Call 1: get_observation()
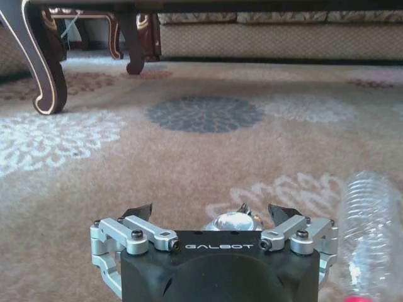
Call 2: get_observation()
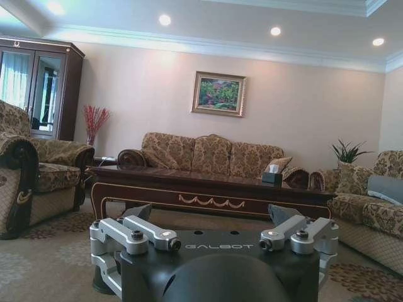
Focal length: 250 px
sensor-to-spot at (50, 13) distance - 348.5 cm
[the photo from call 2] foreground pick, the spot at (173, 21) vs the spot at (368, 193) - the spot at (368, 193)
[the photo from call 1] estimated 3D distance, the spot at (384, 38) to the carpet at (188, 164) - 170.2 cm
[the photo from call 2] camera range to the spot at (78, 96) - 377.5 cm
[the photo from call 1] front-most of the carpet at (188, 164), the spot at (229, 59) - the carpet at (188, 164)
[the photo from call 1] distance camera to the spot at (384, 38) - 150.2 cm
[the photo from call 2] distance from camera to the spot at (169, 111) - 379.0 cm
